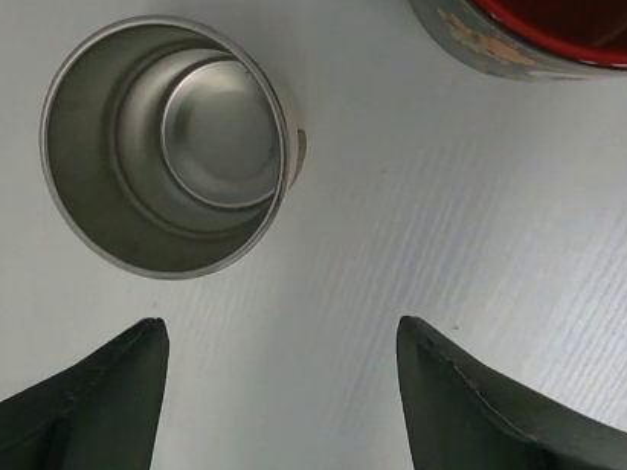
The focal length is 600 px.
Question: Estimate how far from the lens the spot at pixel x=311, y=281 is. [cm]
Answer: 26.3 cm

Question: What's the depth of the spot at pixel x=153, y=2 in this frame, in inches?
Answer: 9.6 in

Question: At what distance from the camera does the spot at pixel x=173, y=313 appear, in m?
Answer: 0.276 m

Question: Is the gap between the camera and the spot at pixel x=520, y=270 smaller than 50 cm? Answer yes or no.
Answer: Yes

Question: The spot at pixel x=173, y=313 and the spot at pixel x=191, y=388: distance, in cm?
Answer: 3.9 cm

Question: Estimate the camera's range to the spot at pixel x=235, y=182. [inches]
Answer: 10.1 in

